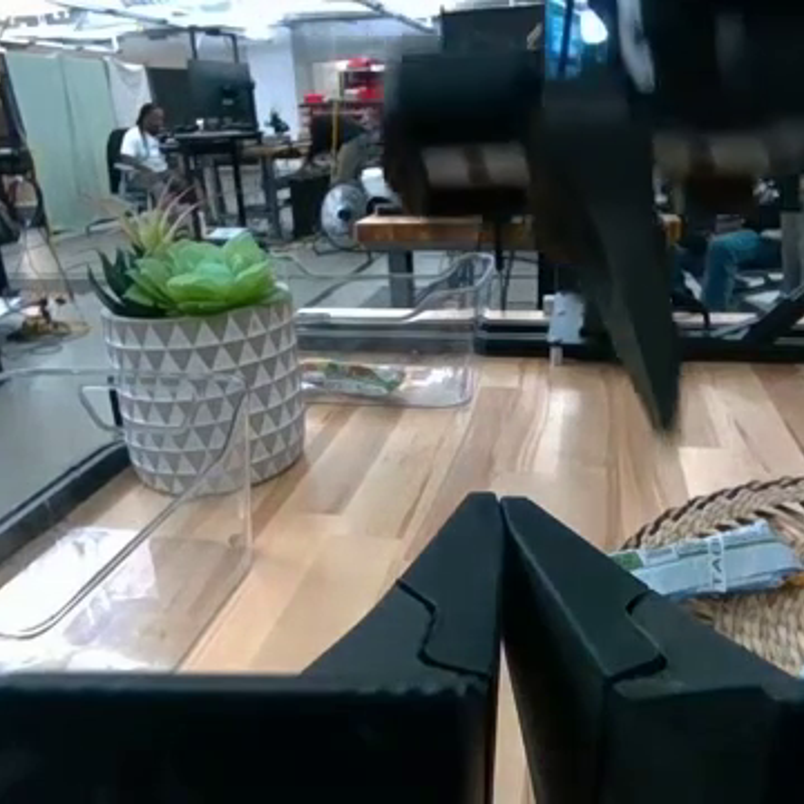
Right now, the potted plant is 40.1 cm from the gripper tips.
